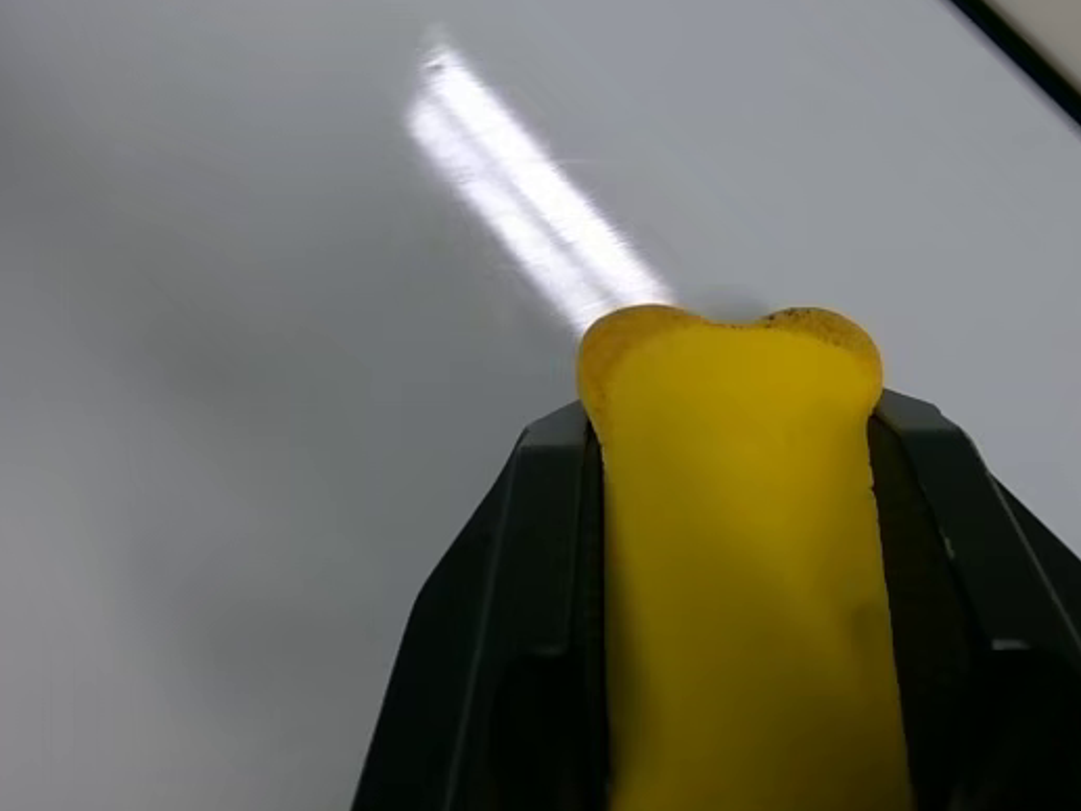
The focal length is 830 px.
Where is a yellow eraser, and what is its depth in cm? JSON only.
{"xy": [739, 561], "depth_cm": 7.1}
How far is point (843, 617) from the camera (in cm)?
7.1
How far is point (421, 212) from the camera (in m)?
0.115
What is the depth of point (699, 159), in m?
0.121
